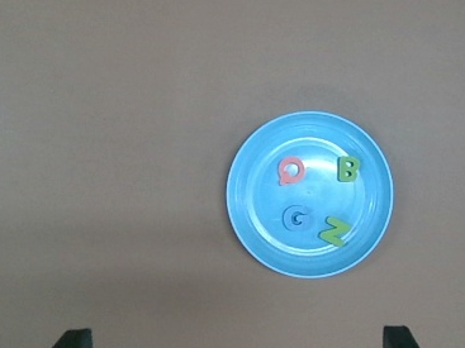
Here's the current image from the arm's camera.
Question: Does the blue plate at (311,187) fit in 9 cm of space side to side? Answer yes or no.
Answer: no

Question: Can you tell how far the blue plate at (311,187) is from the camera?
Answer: 604 mm

